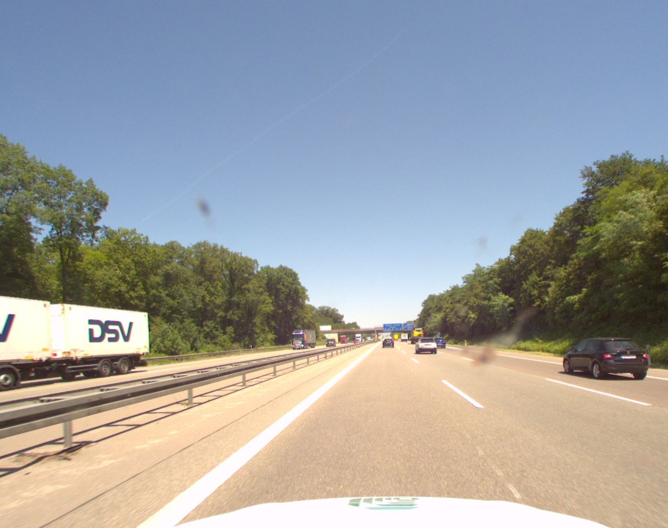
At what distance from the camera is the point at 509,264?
68.1 m

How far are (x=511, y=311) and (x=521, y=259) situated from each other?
1369 centimetres

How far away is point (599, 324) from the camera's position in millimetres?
33021

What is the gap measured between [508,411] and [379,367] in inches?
537

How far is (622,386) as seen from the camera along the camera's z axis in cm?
1153

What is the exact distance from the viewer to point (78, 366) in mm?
24576

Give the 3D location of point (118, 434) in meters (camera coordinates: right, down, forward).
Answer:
(-3.51, 2.79, 7.15)

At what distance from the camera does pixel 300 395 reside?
1133 cm

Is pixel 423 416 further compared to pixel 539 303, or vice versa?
pixel 539 303

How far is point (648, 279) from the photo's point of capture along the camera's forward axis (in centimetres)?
2832

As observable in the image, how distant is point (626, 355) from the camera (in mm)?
12521

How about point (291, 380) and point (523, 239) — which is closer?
point (291, 380)

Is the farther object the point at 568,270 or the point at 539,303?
the point at 539,303

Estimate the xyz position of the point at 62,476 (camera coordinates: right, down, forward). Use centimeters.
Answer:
(-306, 239, 493)

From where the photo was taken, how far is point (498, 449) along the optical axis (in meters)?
5.25

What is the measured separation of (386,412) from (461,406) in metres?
1.72

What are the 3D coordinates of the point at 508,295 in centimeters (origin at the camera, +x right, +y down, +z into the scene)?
(2762, 484, 6502)

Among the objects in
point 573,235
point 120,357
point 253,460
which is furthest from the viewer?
point 573,235

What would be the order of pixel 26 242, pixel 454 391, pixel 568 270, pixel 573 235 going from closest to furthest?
pixel 454 391, pixel 568 270, pixel 573 235, pixel 26 242

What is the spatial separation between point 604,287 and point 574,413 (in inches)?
1319

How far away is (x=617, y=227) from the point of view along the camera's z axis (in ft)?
96.6

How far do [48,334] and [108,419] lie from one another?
16333mm

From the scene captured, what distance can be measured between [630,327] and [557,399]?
991 inches
